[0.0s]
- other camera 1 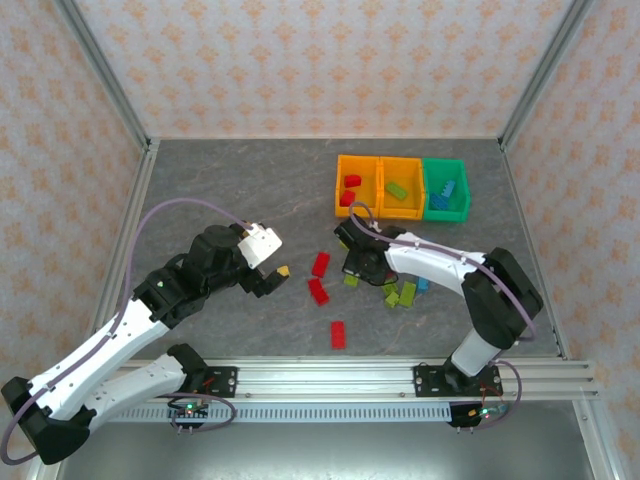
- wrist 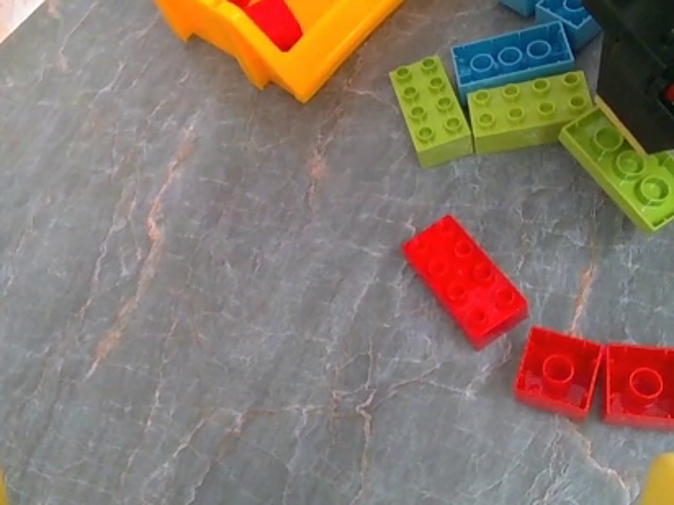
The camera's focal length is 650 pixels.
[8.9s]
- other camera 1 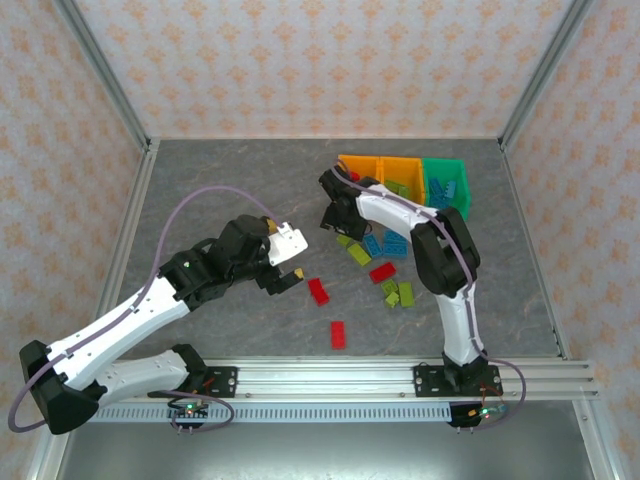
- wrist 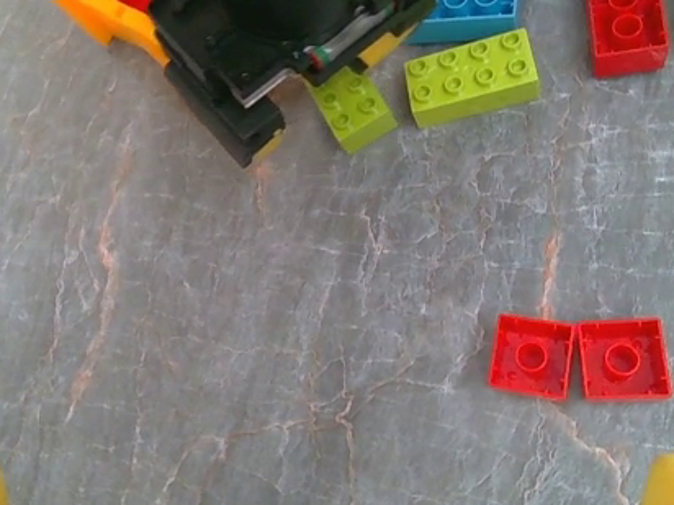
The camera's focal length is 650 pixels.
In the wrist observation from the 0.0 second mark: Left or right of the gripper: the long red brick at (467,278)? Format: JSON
{"estimate": "right"}
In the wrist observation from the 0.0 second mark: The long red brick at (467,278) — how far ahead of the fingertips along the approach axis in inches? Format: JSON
{"estimate_in": 8.3}
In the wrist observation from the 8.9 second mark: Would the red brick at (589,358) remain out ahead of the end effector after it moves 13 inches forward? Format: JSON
{"estimate": false}
